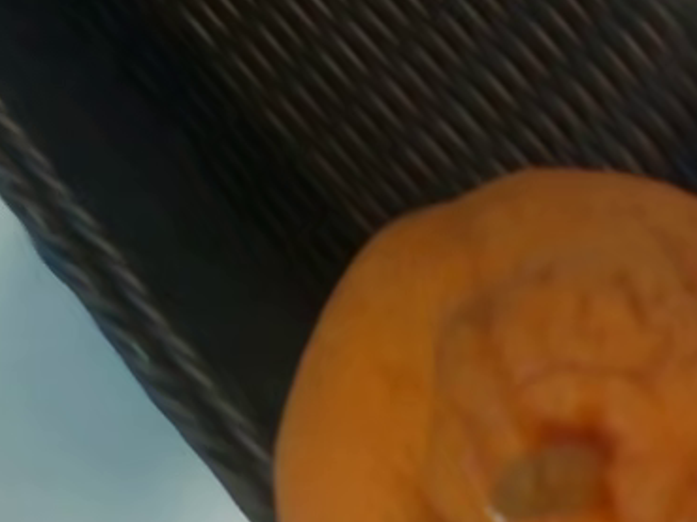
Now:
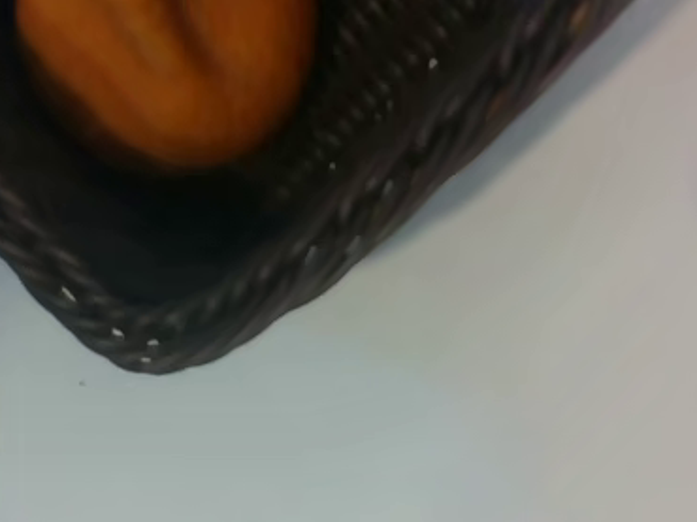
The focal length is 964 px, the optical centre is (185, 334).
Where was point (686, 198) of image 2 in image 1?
out of view
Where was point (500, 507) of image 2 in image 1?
out of view
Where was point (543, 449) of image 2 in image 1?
out of view
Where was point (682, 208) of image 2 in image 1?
out of view
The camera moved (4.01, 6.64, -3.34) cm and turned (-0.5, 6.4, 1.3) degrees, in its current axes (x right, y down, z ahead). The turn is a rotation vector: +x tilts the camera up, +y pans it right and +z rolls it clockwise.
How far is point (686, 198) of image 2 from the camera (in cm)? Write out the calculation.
In image 1: out of view, so can't triangulate
Estimated depth ≈ 32.0 cm
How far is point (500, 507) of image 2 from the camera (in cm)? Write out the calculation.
In image 1: out of view, so can't triangulate
Estimated depth ≈ 32.9 cm
